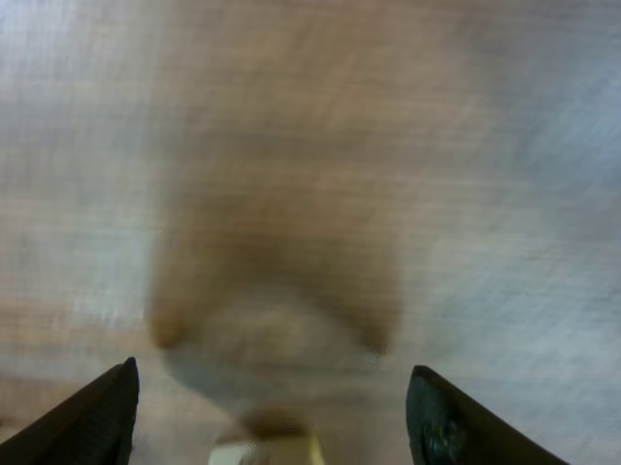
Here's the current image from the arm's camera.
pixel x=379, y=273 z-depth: 9.2 cm
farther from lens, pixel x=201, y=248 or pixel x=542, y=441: pixel x=542, y=441
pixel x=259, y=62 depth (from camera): 7.0 cm
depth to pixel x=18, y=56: 6.7 cm
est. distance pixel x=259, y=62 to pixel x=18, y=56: 4.1 cm
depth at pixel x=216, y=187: 8.1 cm
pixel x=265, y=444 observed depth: 12.1 cm
